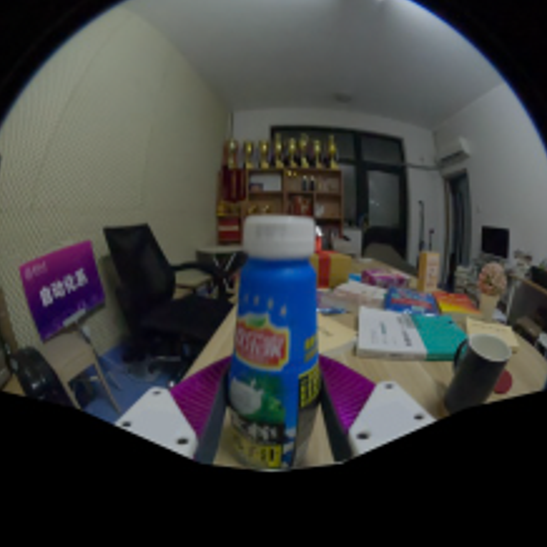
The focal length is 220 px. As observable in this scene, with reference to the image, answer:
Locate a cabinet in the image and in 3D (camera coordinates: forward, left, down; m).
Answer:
(292,181), at (3.103, -0.285, -1.381)

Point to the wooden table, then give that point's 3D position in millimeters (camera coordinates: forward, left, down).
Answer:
(412, 370), at (280, -230, 160)

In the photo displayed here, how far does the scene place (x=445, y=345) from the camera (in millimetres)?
305

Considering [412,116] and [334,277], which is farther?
[412,116]

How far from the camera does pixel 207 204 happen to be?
2828mm

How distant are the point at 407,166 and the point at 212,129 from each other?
10.830 ft

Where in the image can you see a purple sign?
[61,289]

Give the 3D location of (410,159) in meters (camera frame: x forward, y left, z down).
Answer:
(2.937, -2.456, -2.040)

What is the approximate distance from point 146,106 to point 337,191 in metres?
2.804

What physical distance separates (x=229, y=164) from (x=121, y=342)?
9.469 ft

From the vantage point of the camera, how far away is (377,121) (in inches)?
111.96

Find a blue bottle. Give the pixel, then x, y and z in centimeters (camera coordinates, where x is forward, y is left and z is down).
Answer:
[274,345], at (9.4, -0.1, 3.2)

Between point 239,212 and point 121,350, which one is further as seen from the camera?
point 239,212

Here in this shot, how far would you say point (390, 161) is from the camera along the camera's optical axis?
3066mm

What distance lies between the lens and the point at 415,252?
3310 millimetres

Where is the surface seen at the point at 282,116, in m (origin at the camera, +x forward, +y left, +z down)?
(3.033, -0.153, -2.674)

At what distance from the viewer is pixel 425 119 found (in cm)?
230.3

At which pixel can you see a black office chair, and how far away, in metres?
(156, 284), 1.257 metres

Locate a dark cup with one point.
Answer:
(477, 367)

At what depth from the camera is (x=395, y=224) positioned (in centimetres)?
330.3

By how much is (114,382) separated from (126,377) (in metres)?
0.109

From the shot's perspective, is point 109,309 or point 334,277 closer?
point 334,277

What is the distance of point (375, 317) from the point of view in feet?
1.508
